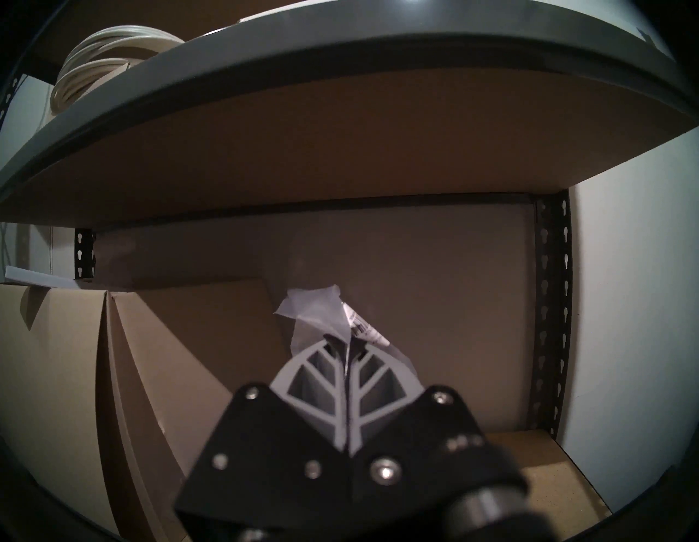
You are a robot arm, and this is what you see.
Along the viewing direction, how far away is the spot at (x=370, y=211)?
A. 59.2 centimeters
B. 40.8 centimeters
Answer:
B. 40.8 centimeters
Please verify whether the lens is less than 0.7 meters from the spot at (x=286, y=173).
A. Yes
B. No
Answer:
A. Yes
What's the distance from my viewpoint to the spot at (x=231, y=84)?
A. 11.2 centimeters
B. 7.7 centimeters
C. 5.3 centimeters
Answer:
A. 11.2 centimeters
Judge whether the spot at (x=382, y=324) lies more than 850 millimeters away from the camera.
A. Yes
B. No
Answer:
B. No
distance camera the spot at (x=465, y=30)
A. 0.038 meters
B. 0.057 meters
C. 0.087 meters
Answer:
C. 0.087 meters
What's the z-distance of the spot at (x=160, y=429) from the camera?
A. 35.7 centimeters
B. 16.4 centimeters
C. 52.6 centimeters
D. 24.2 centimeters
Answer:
B. 16.4 centimeters
